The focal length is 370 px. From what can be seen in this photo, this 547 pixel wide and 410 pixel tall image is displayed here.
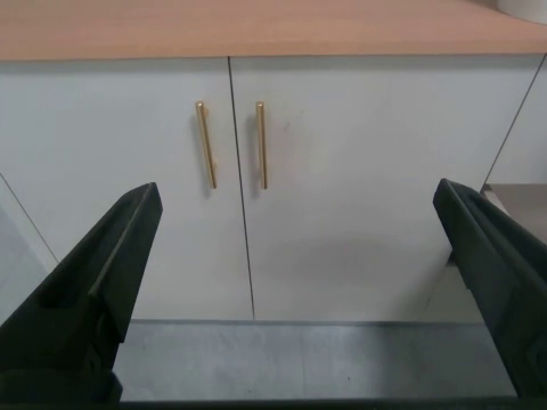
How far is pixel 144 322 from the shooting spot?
3.370 feet

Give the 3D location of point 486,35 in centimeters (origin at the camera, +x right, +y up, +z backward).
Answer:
(26.1, 20.8, -45.7)

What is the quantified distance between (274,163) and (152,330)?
2.225 feet

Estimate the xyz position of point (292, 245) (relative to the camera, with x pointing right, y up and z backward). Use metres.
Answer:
(0.035, -0.079, -0.730)

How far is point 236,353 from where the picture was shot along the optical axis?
3.173ft

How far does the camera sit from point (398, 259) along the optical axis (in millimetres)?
758

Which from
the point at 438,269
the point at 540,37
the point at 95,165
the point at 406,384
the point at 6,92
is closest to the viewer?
the point at 540,37

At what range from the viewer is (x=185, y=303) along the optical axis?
2.869ft

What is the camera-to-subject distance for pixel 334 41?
1.487ft

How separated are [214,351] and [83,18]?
0.80 metres

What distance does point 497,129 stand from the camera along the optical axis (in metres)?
0.55

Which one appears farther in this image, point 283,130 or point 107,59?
point 283,130

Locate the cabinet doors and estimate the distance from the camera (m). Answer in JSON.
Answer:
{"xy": [234, 171], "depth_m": 0.606}

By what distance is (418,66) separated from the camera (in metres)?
0.49

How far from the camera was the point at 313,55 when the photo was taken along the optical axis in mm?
476

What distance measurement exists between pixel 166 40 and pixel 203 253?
418 mm

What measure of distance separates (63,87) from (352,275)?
0.63 metres

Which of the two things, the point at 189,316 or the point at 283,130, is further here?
the point at 189,316
